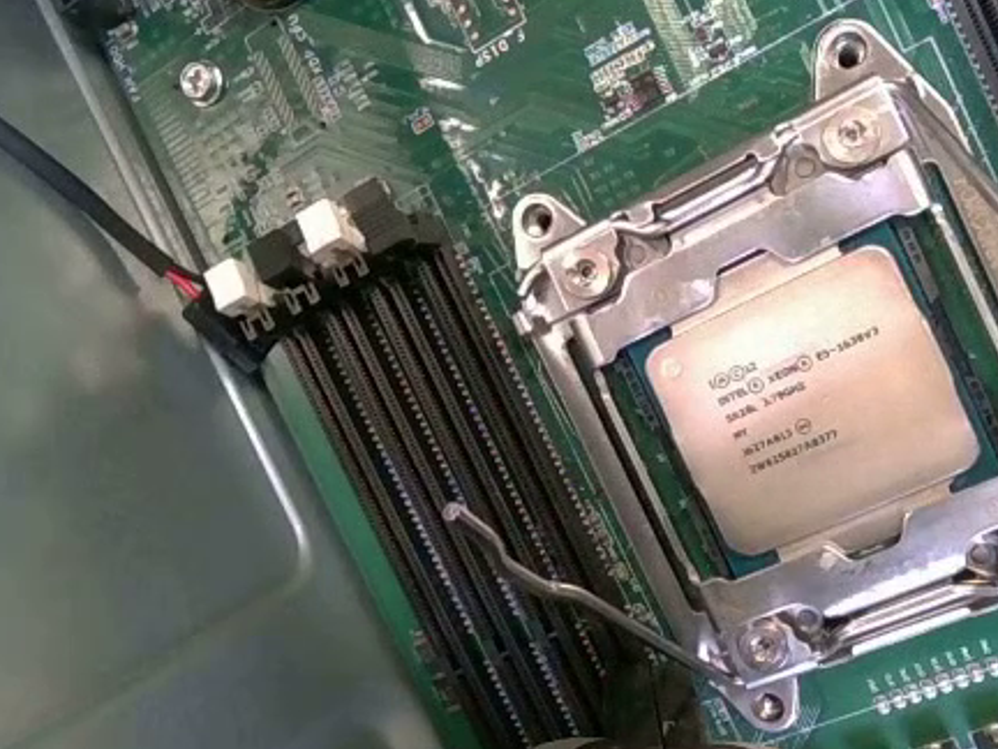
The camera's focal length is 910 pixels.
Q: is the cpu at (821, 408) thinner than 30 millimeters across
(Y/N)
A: N
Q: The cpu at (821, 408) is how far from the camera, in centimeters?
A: ~14.3 centimeters
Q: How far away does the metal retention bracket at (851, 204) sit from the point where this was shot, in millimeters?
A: ~138 millimeters
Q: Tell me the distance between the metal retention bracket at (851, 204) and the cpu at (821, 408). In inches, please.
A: ~1.2 inches
